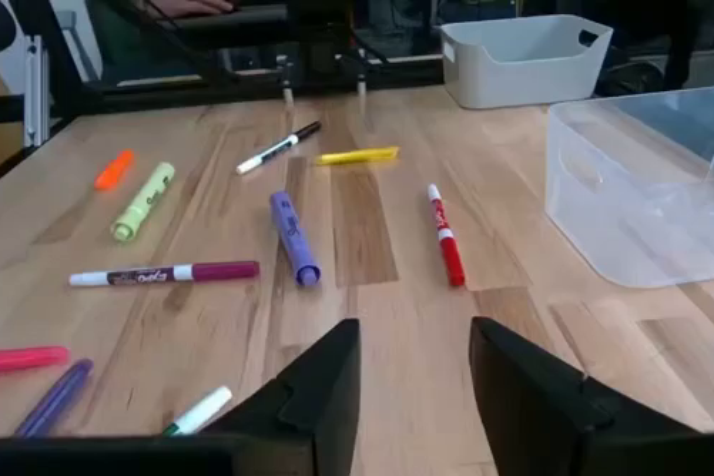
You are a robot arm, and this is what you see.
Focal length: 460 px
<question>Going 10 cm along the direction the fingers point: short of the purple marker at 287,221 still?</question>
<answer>Yes</answer>
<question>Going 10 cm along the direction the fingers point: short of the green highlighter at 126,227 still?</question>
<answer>Yes</answer>
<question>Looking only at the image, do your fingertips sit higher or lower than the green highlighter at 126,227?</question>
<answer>Lower</answer>
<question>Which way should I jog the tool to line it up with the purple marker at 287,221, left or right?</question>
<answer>Left</answer>
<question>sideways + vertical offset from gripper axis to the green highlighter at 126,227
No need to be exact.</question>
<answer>0.22 m left; 0.05 m down</answer>
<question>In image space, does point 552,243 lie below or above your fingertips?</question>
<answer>Above</answer>
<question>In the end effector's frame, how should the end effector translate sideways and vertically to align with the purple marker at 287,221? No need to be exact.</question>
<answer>0.08 m left; 0.05 m down</answer>
